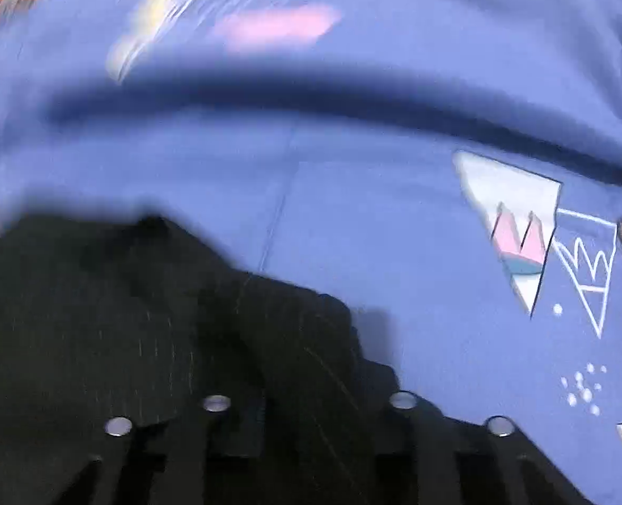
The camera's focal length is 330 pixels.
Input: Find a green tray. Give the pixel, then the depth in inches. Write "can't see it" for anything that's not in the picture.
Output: can't see it
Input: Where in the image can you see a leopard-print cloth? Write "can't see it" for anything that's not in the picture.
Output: can't see it
